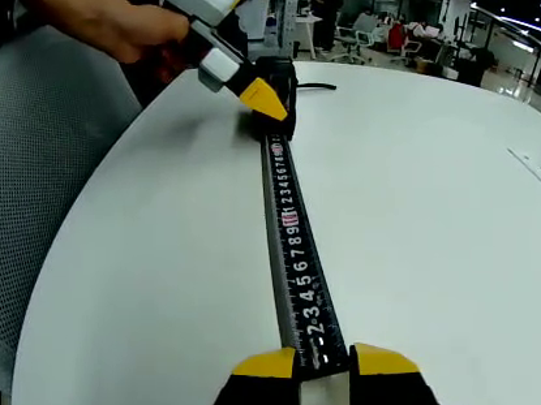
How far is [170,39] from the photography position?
8.43 inches

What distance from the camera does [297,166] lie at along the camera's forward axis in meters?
0.260

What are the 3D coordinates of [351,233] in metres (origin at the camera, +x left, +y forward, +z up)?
(-0.058, 0.191, -0.022)

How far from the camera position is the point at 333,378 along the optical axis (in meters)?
0.111

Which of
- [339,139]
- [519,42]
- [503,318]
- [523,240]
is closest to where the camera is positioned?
[503,318]

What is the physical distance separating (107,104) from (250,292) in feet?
1.208

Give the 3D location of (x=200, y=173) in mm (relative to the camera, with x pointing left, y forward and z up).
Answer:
(67, 255, 27)

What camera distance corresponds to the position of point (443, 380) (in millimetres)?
103

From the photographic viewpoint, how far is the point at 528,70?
3063mm

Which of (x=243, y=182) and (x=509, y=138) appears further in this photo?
(x=509, y=138)

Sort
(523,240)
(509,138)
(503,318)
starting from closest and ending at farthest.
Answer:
(503,318), (523,240), (509,138)

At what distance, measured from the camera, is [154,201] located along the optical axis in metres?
0.227

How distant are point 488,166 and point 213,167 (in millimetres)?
328

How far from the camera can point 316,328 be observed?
11.8 cm

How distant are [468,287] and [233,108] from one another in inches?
14.11

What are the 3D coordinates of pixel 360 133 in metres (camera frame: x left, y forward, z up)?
(-0.107, 0.316, 0.086)

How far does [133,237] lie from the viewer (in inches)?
7.68

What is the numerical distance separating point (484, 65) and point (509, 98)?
427.6cm

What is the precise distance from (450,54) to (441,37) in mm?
473

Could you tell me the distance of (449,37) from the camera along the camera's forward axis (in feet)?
11.688

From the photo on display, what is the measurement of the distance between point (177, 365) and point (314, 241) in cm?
12.0

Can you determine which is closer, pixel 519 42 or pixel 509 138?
pixel 509 138

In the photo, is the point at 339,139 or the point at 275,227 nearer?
the point at 275,227
